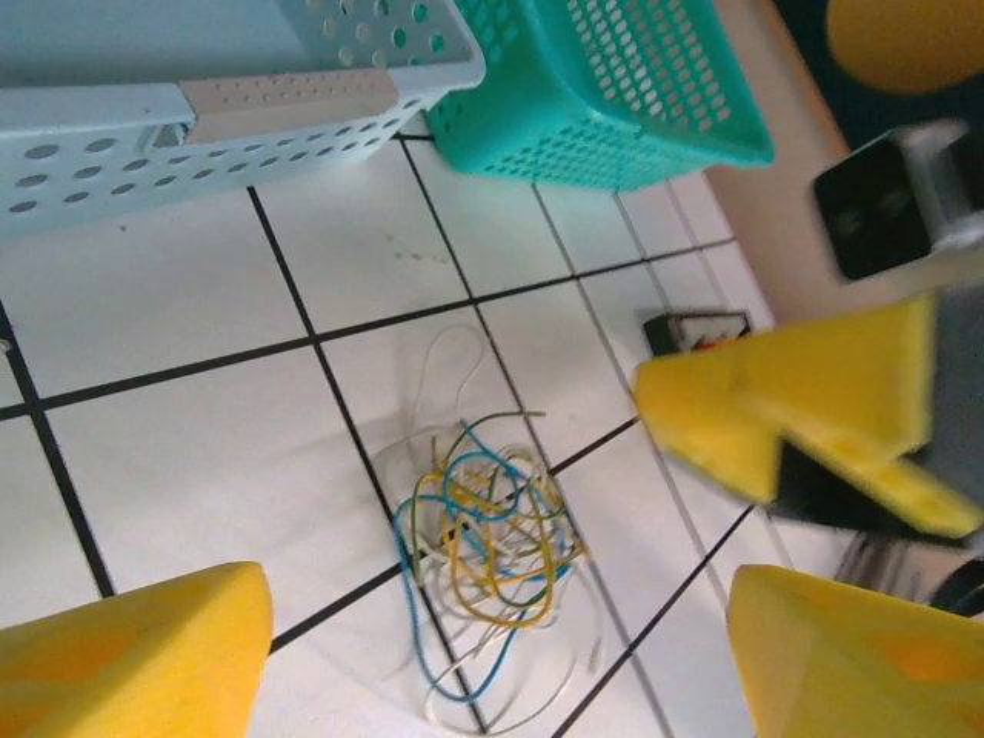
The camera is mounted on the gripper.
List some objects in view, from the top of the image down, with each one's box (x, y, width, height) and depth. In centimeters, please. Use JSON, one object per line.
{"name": "teal plastic basket", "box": [427, 0, 346, 191], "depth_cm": 27.3}
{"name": "light blue plastic basket", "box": [0, 0, 484, 237], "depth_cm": 14.2}
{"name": "tangled colored wire", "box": [394, 414, 206, 318], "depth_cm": 27.4}

